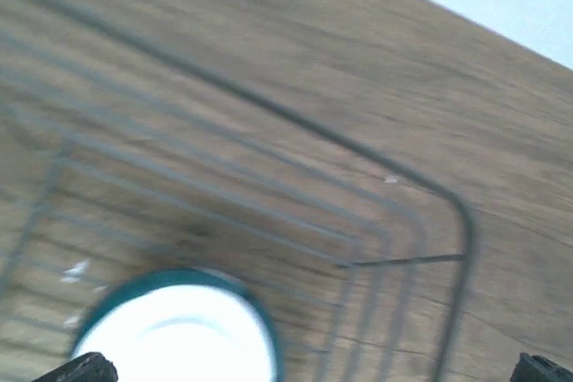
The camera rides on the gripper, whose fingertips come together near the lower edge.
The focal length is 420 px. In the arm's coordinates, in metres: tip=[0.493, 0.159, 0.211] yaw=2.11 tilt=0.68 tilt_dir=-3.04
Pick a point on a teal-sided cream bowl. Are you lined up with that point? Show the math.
Teal-sided cream bowl: at (190, 341)
Where the gripper would land, going straight down: (235, 336)
Error right in the picture ~ -0.020 m
Error up in the picture ~ -0.002 m
Picture right, in the arm's axes = (cos(yaw), sin(yaw)) = (cos(2.11), sin(2.11)) = (-0.513, 0.858)
Picture up, in the arm's axes = (-sin(yaw), cos(yaw)) = (-0.858, -0.513)
Move = error right * picture right + error up * picture up = -0.020 * (-0.513, 0.858) + (-0.002) * (-0.858, -0.513) = (0.012, -0.016) m
New position = tip + move = (0.493, 0.159) + (0.012, -0.016) = (0.505, 0.143) m
Length of the move = sqrt(0.012**2 + (-0.016)**2) = 0.02000 m
Lined up (within 0.02 m)? 0.02000 >= 0.02, so no
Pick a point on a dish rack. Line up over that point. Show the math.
Dish rack: at (119, 162)
Where the gripper would land, going straight down: (235, 336)
Error right in the picture ~ -0.065 m
Error up in the picture ~ 0.103 m
Picture right, in the arm's axes = (cos(yaw), sin(yaw)) = (cos(2.11), sin(2.11)) = (-0.513, 0.858)
Picture up, in the arm's axes = (-sin(yaw), cos(yaw)) = (-0.858, -0.513)
Move = error right * picture right + error up * picture up = -0.065 * (-0.513, 0.858) + 0.103 * (-0.858, -0.513) = (-0.055, -0.109) m
New position = tip + move = (0.493, 0.159) + (-0.055, -0.109) = (0.438, 0.050) m
Length of the move = sqrt((-0.055)**2 + (-0.109)**2) = 0.122 m
Lined up already (within 0.02 m)? 0.122 >= 0.02, so no
